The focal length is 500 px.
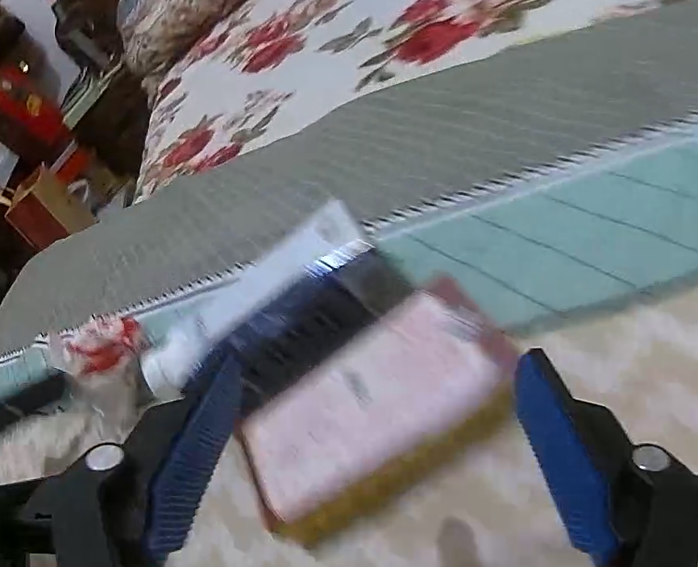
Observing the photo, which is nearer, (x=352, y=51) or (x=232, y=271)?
(x=232, y=271)

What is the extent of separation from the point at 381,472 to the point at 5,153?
2064mm

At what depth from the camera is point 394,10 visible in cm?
59.8

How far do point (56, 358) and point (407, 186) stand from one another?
256 mm

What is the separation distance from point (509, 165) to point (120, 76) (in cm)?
175.8

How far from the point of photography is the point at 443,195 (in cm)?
26.9

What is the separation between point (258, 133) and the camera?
1.938 feet

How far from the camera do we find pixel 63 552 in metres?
0.057

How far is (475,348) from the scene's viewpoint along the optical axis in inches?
7.08

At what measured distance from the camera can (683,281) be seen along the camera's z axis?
16.8 centimetres

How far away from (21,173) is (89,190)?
0.310 m

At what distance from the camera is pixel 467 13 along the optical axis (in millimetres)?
492

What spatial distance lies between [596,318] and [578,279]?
0.84 inches

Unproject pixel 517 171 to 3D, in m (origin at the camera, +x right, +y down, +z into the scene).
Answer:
(0.090, -0.059, 0.249)

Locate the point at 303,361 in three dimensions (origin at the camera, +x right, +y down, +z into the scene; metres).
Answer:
(-0.021, 0.036, 0.228)

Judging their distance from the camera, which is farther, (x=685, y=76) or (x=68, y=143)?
(x=68, y=143)

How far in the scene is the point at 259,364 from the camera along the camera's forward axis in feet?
0.733

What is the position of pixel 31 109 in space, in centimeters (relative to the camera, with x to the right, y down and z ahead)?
(-131.2, -67.4, 163.4)

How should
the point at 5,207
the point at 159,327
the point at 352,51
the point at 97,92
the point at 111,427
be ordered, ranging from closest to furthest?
the point at 111,427
the point at 159,327
the point at 352,51
the point at 5,207
the point at 97,92

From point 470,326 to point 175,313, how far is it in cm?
23.1

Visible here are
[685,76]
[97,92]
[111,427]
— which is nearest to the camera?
[685,76]

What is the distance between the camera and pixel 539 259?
21.3cm

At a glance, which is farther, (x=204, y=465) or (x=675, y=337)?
(x=675, y=337)
